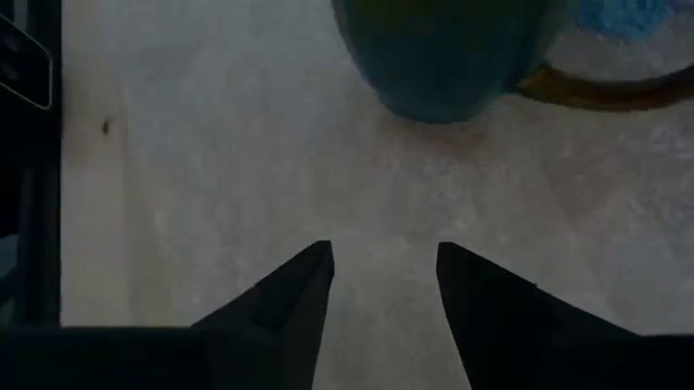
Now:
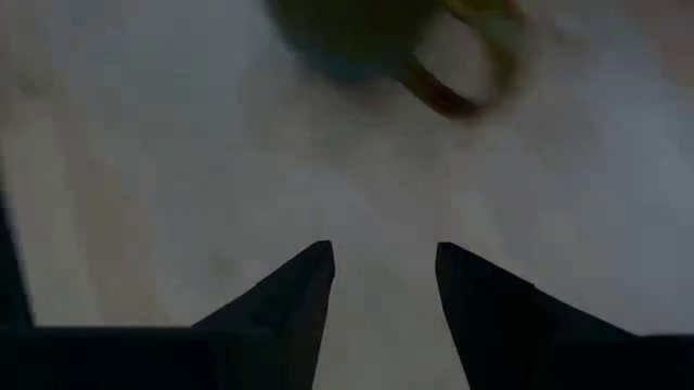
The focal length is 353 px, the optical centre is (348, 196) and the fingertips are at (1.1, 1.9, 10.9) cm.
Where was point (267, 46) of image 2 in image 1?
[347, 88]
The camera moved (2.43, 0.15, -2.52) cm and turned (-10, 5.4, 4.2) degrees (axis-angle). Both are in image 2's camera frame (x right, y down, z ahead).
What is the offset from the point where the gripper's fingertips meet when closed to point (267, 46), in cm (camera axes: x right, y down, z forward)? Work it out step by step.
In image 1: (347, 88)
Lens distortion: small
Without the rotation = (347, 88) rotated by (10, -5.4, -4.2) degrees = (301, 17)
Parallax in x = 301 − 267 = 34 px
Pixels from centre = 301 − 348 = -47 px
Depth = (focal length × move right − pixels from centre × move ahead) ÷ parallax = (353 × 2.43 − (-47) × (-2.52)) ÷ 34 = (857.79 − 118.44) ÷ 34 = 739.35 ÷ 34 = 21.7 cm
Right of the camera ≈ -5.1 cm
Down from the camera ≈ -9.4 cm
From the fingertips = (right, down, depth) − fingertips = (-5.1, -9.4, 21.7) − (1.1, 1.9, 10.9) = (-6.2, -11.3, 10.8) cm
Between the fingers? no
